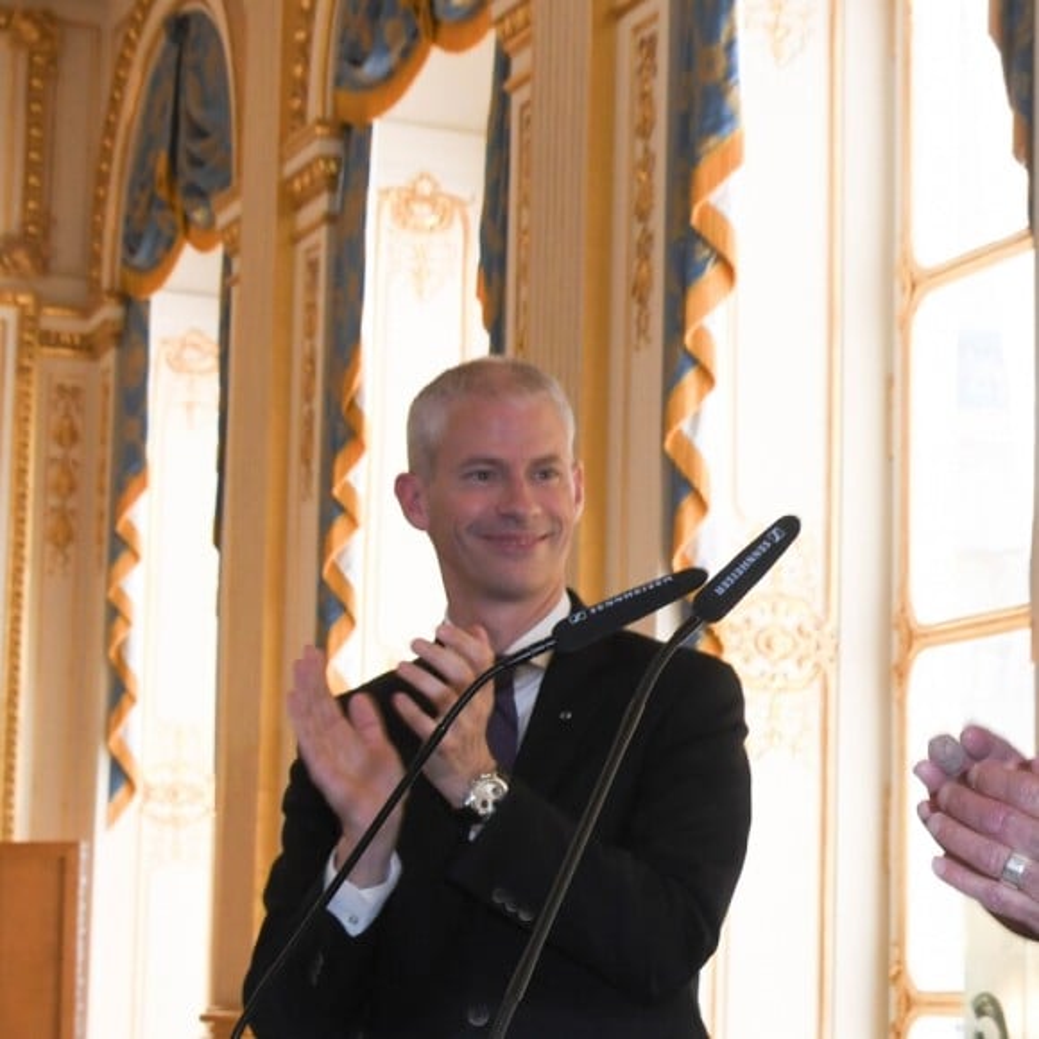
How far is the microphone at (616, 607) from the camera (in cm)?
371.0
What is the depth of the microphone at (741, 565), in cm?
359.6
